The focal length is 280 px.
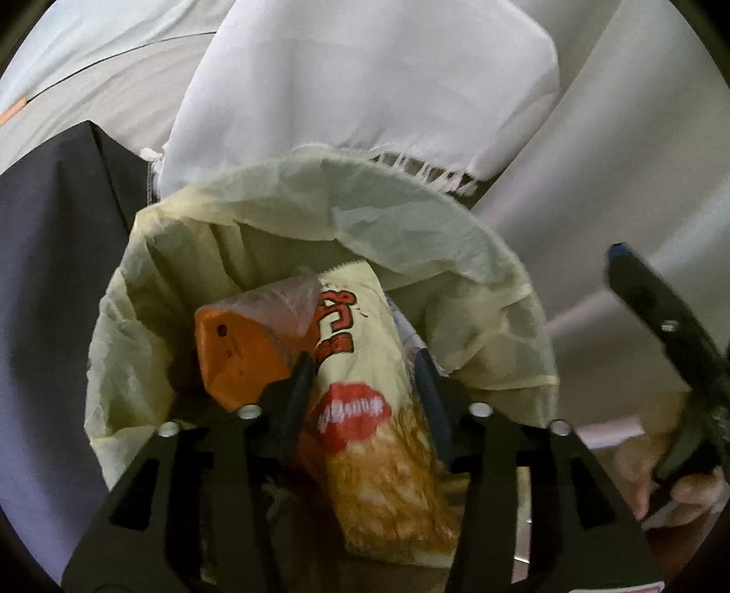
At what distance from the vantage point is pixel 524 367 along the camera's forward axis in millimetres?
131

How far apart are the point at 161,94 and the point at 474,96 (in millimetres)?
355

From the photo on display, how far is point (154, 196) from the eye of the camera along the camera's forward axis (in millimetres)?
181

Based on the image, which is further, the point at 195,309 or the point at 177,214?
the point at 195,309

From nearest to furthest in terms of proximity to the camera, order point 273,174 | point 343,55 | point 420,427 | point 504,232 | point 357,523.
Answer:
point 357,523
point 420,427
point 273,174
point 343,55
point 504,232

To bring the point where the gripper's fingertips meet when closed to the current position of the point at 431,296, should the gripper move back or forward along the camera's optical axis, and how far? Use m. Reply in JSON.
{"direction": "forward", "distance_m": 0.039}

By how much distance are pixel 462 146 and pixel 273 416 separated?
31.0 centimetres

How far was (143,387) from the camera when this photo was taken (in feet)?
0.246

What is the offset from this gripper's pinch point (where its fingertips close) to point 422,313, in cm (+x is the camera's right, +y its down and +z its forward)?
(3.9, -2.0, 4.6)

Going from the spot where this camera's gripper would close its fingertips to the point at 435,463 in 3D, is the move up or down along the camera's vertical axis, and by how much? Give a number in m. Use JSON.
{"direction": "down", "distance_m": 0.024}

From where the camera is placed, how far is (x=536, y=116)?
0.753 ft

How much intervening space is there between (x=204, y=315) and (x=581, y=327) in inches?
13.52

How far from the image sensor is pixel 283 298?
130 mm

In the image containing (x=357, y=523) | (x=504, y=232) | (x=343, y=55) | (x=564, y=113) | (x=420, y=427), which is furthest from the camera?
(x=504, y=232)

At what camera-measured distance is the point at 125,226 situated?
0.533 ft

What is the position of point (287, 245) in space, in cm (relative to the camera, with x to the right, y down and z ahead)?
(-4.1, -2.5, 14.8)

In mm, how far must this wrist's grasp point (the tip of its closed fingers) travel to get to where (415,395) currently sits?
38

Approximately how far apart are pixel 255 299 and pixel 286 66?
0.492ft

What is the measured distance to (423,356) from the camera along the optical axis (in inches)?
4.07

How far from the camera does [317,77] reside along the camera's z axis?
0.152 meters

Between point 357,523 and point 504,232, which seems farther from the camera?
point 504,232

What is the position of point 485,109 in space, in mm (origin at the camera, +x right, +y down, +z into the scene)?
(127, -186, 223)

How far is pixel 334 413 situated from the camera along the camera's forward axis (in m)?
0.087

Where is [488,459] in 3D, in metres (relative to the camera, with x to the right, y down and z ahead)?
(0.031, 0.042, 0.055)

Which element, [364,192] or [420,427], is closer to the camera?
[420,427]

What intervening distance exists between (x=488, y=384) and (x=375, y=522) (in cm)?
11.7

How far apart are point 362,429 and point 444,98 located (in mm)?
267
